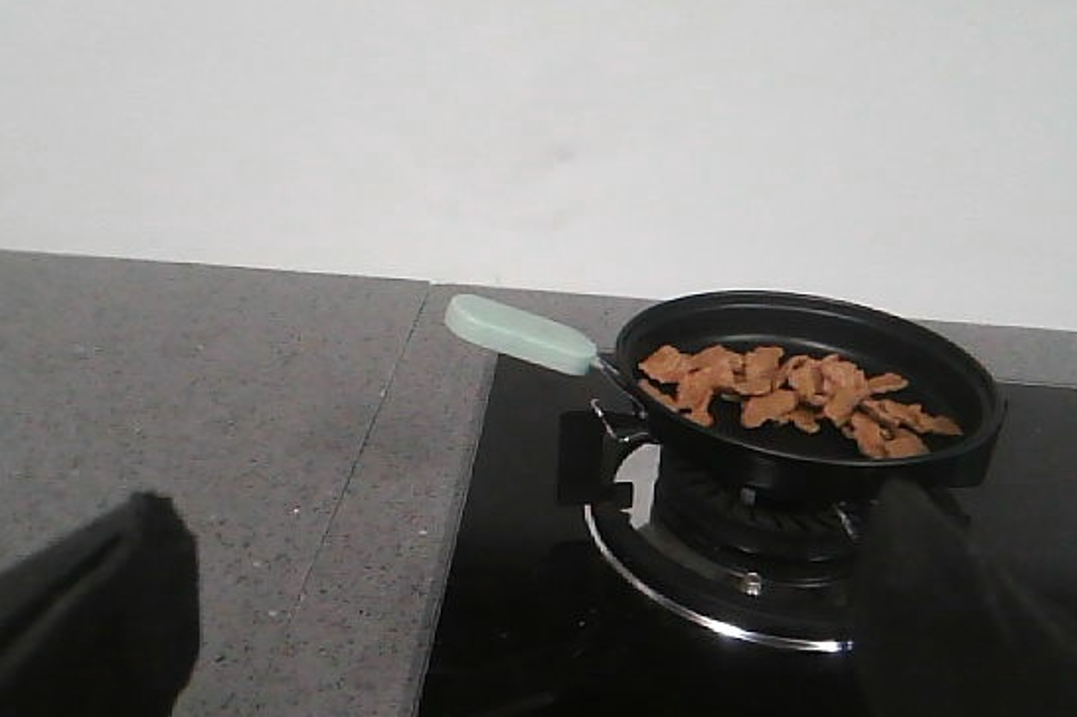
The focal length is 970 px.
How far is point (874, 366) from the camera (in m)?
0.48
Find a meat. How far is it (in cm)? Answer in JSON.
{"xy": [801, 390], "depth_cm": 44.0}
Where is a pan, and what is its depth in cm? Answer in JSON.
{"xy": [783, 463], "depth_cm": 36.4}
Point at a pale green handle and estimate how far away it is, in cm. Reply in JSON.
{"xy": [489, 324], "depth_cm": 38.7}
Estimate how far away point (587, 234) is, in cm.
69.4
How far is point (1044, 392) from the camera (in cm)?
61.5
